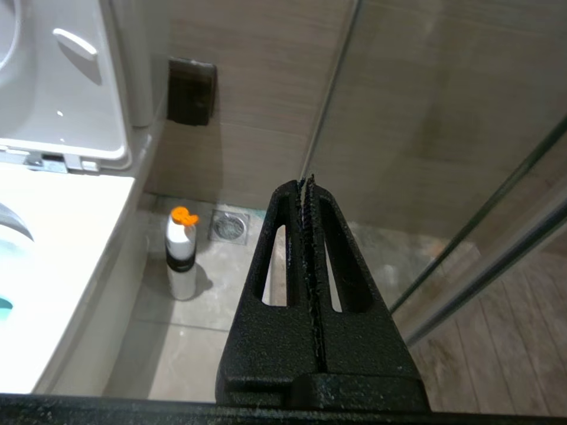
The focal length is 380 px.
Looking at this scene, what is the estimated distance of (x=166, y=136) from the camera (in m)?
0.837

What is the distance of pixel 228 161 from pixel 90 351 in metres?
0.515

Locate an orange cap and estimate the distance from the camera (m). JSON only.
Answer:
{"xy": [181, 216], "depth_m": 0.665}

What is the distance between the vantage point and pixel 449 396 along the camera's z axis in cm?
79.3

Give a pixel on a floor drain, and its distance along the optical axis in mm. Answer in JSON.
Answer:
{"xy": [230, 226], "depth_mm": 996}

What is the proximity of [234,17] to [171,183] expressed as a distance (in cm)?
45.3

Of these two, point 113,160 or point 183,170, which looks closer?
point 113,160

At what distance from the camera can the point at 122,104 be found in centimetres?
42.7

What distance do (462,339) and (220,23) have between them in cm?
85.7

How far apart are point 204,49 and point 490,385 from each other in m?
0.907

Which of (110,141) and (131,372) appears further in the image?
(131,372)

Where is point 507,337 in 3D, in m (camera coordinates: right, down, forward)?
(0.533, 0.299, 0.923)

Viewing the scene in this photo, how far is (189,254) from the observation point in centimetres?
71.2

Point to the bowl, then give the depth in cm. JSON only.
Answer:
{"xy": [61, 200], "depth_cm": 46.0}

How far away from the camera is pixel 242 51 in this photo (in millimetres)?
699

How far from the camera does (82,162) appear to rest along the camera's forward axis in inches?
18.72

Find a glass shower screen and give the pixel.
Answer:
(504,195)

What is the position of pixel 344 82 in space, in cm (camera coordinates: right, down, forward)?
(10.5, -23.0, 67.6)

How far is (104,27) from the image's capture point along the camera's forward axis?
0.364 m

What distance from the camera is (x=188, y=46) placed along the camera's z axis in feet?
2.253

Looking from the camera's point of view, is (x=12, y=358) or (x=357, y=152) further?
(x=357, y=152)
